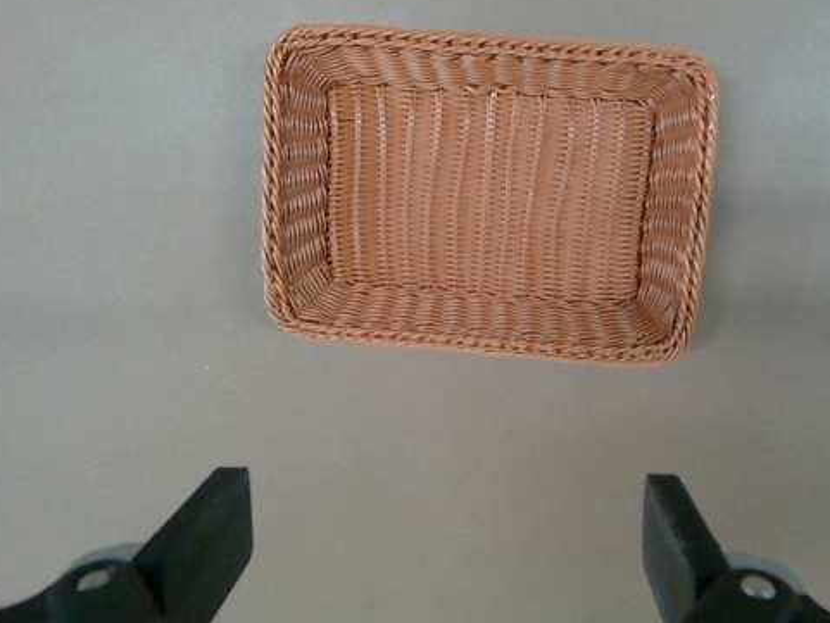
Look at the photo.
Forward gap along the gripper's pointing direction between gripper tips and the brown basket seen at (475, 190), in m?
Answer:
0.422
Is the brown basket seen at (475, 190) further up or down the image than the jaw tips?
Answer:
up
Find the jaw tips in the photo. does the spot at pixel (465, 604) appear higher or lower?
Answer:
lower
